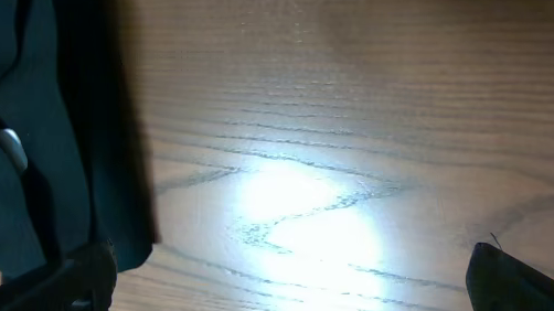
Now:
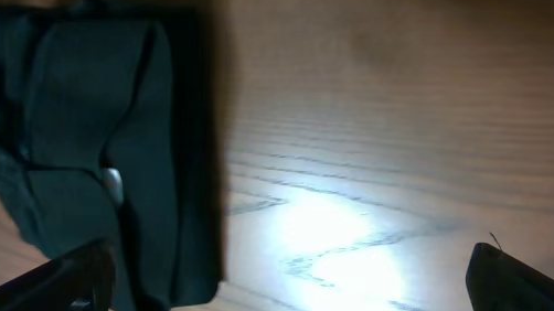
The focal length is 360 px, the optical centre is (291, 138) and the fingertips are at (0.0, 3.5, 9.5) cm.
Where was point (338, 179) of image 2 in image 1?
[291, 144]
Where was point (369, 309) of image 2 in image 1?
[330, 273]
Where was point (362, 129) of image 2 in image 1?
[314, 93]
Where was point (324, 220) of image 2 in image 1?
[279, 187]
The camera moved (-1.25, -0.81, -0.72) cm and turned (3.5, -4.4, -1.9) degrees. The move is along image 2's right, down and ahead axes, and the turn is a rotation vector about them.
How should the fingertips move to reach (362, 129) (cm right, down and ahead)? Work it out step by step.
Same point in image 1: (314, 93)
Lens distortion: small
Corrected for the turn = (314, 93) rotated by (-3.5, 4.4, 1.9) degrees = (343, 116)
Disparity in x = 343 - 362 = -19 px
Pixels from centre = 343 - 291 = 52 px
Depth = (focal length × move right - pixels from centre × move ahead) / disparity = (360 × (-1.25) - 52 × (-0.72)) / (-19) = (-450 - (-37.44)) / (-19) = -412.56 / (-19) = 21.7 cm
Right of the camera = (x - centre x) × depth / focal length = (362 - 291) × 21.7 / 360 = 4.3 cm
Down from the camera = (y - centre y) × depth / focal length = (129 - 138) × 21.7 / 360 = -0.5 cm
Offset = (right, down, depth) - fingertips = (4.3, -0.5, 21.7) - (0.0, 3.5, 9.5) = (4.3, -4.0, 12.2) cm
Would the fingertips close on that exact spot? no
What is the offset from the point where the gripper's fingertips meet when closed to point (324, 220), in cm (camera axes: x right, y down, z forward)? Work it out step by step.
Same point in image 1: (279, 187)
Lens distortion: small
Corrected for the turn = (279, 187) rotated by (-3.5, 4.4, 1.9) degrees = (305, 210)
Disparity in x = 305 - 324 = -19 px
Pixels from centre = 305 - 291 = 14 px
Depth = (focal length × move right - pixels from centre × move ahead) / disparity = (360 × (-1.25) - 14 × (-0.72)) / (-19) = (-450 - (-10.08)) / (-19) = -439.92 / (-19) = 23.2 cm
Right of the camera = (x - centre x) × depth / focal length = (324 - 291) × 23.2 / 360 = 2.1 cm
Down from the camera = (y - centre y) × depth / focal length = (220 - 138) × 23.2 / 360 = 5.3 cm
Offset = (right, down, depth) - fingertips = (2.1, 5.3, 23.2) - (0.0, 3.5, 9.5) = (2.1, 1.8, 13.7) cm
Would the fingertips close on that exact spot? no
